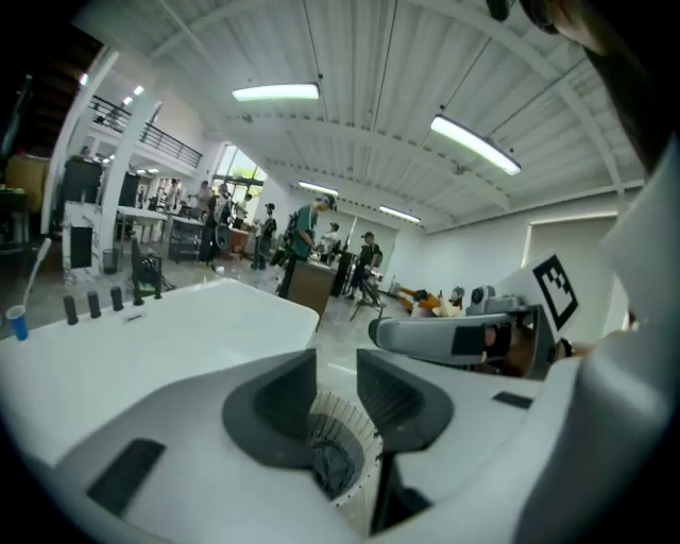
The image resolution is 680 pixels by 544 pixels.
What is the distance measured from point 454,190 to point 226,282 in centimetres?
383.2

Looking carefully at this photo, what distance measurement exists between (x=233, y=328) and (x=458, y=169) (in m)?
2.89

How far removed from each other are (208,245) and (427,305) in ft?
15.38

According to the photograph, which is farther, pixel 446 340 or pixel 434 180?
pixel 434 180

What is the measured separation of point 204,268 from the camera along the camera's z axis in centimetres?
244.0

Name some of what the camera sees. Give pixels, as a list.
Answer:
- dark cloth (333, 465)

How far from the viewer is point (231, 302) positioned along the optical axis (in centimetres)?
92.2

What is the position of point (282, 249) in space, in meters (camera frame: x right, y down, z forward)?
(-0.679, -0.273, 1.885)

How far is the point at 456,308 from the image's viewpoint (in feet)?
7.13

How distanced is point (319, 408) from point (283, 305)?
2.088 feet

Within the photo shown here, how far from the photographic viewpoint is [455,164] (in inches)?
73.38

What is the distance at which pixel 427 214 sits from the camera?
379.2 cm

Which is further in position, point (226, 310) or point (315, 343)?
point (315, 343)

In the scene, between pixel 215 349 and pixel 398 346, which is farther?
pixel 215 349

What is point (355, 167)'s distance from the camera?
3.10m

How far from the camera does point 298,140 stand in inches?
100.76

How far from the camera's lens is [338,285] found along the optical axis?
3695 millimetres

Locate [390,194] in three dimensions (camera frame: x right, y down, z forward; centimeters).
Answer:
(135.8, -198.0, 379.7)
